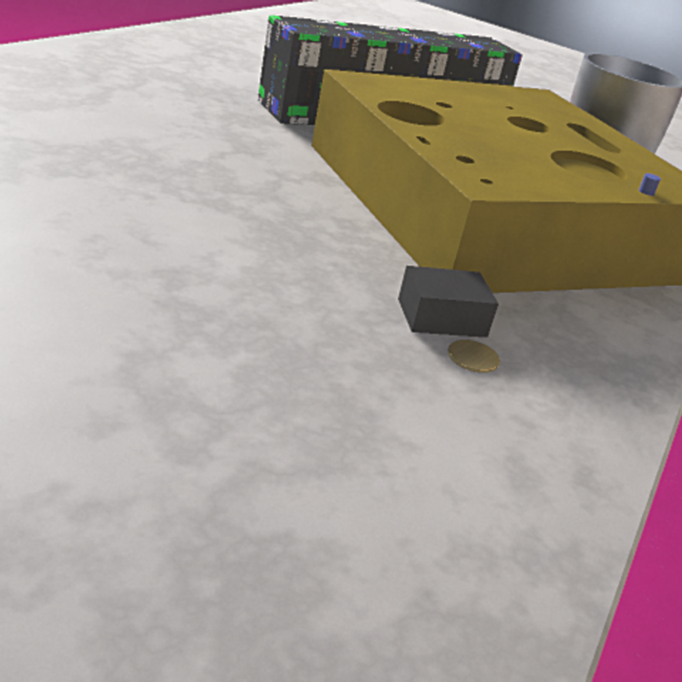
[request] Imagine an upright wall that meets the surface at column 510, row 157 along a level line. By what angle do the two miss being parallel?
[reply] Roughly 90 deg
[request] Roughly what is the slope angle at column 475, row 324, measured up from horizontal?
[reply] Roughly 90 deg
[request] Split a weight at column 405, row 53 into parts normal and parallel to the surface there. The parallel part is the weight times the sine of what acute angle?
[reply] Roughly 90 deg
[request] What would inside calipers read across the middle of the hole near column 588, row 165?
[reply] Roughly 4.7 cm
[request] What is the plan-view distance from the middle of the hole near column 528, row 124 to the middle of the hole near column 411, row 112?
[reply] Roughly 8.5 cm
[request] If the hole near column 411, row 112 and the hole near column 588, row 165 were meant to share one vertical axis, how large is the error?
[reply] Roughly 11.3 cm
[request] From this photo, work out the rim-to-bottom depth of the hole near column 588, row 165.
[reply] Roughly 0.5 cm
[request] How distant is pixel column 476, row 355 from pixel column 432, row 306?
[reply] Roughly 3.1 cm
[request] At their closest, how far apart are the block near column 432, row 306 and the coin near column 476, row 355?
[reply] Roughly 0.6 cm
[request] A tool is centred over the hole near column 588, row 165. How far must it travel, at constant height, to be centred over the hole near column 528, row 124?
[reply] Roughly 6.8 cm
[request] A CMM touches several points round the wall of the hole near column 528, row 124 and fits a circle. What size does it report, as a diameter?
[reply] Roughly 2.9 cm
